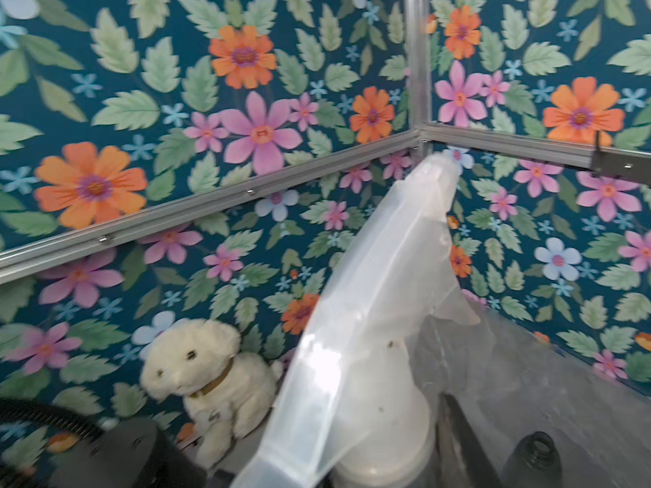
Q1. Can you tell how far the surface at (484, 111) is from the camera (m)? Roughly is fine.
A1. around 0.63 m

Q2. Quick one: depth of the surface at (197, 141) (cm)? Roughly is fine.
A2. around 55 cm

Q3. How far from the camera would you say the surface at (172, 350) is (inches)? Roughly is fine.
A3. around 23 in

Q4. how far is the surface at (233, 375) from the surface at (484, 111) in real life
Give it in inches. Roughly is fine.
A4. around 26 in

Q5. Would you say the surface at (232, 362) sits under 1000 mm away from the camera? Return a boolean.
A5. true

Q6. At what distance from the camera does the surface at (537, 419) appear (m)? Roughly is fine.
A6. around 0.53 m

